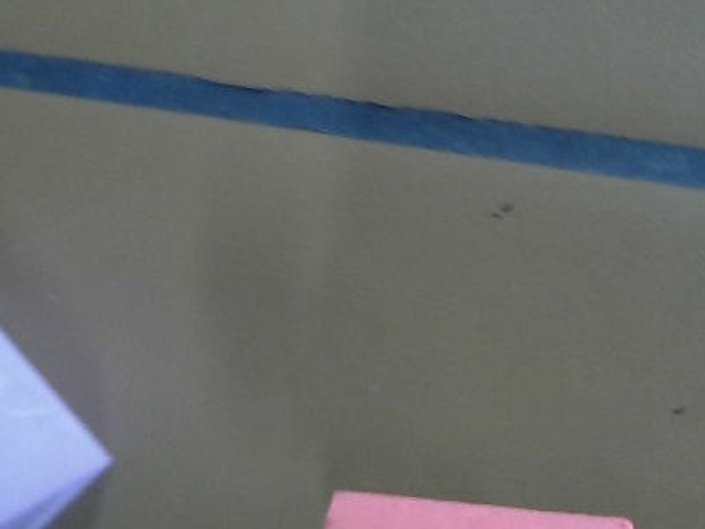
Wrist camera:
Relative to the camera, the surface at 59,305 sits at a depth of 22 centimeters.
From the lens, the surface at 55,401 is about 22 centimeters away.
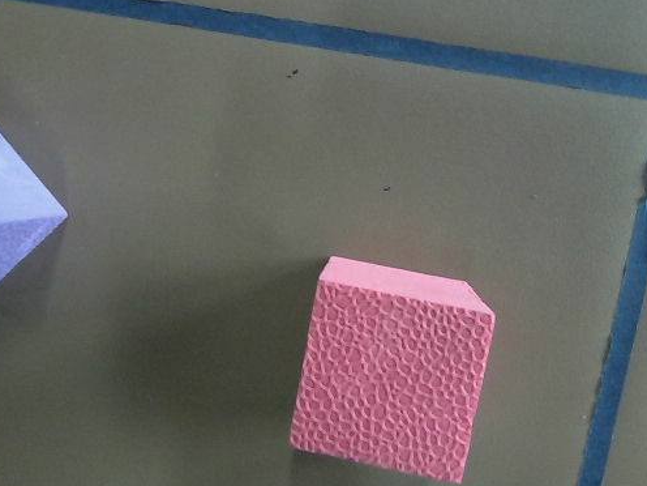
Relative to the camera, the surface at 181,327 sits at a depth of 28 centimeters.
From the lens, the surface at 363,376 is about 21 centimeters away.
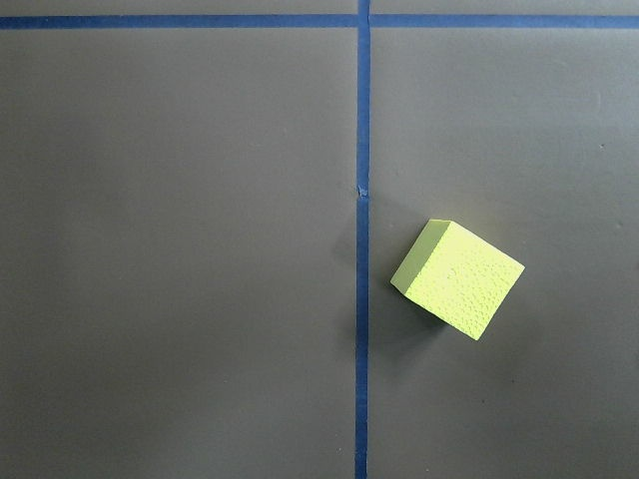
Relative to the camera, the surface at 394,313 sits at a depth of 37 centimeters.
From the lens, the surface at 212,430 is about 38 centimeters away.
